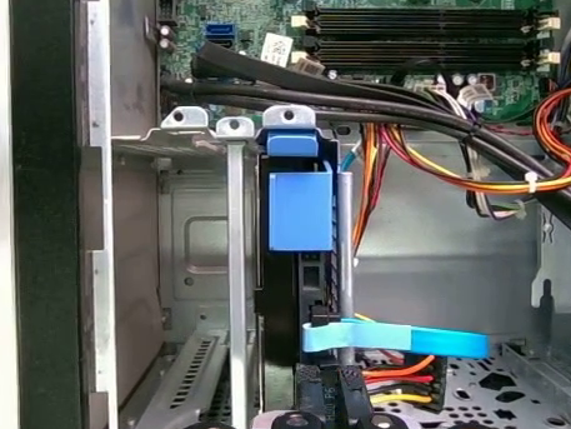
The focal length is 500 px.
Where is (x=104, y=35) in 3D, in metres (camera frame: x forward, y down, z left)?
(0.151, -0.055, 0.056)

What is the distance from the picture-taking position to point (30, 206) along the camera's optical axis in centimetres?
14.7

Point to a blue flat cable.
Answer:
(400, 339)

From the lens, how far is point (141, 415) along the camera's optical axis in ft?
0.733

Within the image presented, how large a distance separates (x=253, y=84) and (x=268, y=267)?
10.6 cm

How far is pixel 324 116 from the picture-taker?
0.229 metres

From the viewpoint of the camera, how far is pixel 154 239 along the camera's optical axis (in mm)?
304

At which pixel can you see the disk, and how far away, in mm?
(300,213), 164 mm

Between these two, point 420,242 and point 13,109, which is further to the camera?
point 420,242

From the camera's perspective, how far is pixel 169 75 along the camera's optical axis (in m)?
0.296

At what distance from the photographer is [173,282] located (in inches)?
12.61

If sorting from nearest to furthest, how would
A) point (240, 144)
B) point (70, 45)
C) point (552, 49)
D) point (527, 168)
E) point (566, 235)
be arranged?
1. point (70, 45)
2. point (240, 144)
3. point (527, 168)
4. point (566, 235)
5. point (552, 49)

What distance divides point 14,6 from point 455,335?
16.9cm

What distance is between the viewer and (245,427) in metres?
0.173

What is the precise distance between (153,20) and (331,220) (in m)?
0.193

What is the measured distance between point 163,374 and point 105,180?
0.524 ft

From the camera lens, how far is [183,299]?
32.1cm

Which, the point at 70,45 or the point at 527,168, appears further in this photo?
the point at 527,168

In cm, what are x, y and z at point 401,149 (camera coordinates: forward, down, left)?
(24.2, -3.2, -5.8)
